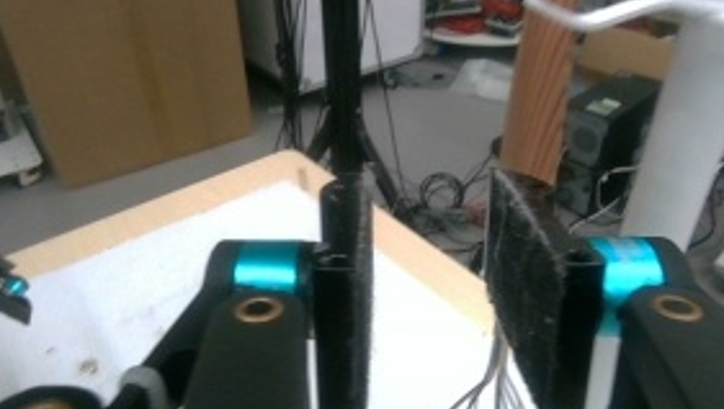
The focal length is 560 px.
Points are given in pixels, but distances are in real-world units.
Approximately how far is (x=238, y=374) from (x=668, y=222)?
0.14 metres

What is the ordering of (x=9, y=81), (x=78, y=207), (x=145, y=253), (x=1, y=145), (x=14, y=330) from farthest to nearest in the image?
(x=9, y=81), (x=1, y=145), (x=78, y=207), (x=145, y=253), (x=14, y=330)

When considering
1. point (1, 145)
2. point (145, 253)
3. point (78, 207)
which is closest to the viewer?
point (145, 253)

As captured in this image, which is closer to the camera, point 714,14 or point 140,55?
point 714,14

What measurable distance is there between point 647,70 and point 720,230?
3.173 feet

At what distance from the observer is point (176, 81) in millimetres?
2043

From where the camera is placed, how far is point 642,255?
0.07 metres

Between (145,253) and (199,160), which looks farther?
(199,160)

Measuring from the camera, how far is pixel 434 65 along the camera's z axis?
2.88 metres

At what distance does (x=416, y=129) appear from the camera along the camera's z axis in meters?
2.35

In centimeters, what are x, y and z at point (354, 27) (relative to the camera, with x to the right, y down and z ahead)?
(-2.1, -49.3, 154.3)

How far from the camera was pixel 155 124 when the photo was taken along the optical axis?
2.08 m

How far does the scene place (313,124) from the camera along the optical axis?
7.618ft

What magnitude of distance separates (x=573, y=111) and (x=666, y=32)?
118.3 centimetres

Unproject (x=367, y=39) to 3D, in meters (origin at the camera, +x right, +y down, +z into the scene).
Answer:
(0.023, -0.717, 2.423)

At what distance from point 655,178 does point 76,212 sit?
2015mm

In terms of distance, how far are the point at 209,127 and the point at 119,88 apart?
374 mm

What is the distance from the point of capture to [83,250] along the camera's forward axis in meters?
0.74

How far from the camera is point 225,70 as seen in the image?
2136 mm

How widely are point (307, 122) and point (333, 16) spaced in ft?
2.81

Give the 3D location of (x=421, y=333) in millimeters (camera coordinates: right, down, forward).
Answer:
(62, 134, 586)

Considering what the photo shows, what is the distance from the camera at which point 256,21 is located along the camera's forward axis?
2.44 m

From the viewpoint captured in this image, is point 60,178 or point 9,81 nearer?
point 60,178
